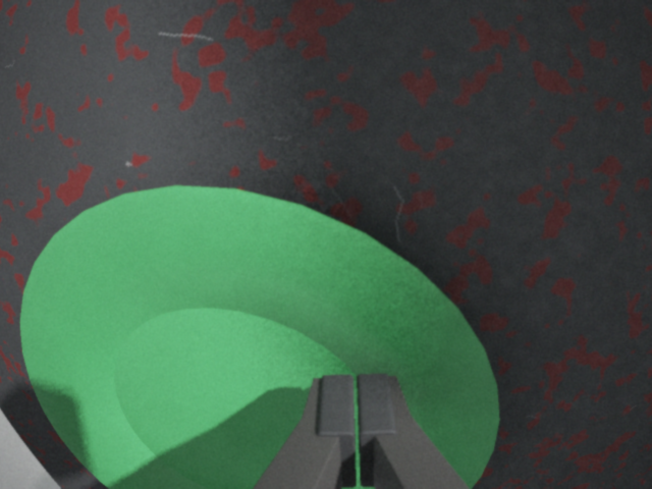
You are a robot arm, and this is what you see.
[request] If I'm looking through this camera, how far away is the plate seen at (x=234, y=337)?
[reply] 5 inches.
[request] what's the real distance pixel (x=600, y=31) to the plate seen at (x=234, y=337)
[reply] 6 inches.
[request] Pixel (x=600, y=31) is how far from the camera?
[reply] 3 inches.
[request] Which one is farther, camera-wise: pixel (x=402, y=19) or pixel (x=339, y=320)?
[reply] Pixel (x=339, y=320).
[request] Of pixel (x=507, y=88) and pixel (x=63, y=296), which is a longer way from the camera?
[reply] Pixel (x=63, y=296).
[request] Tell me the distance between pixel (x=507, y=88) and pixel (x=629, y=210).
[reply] 2 inches.
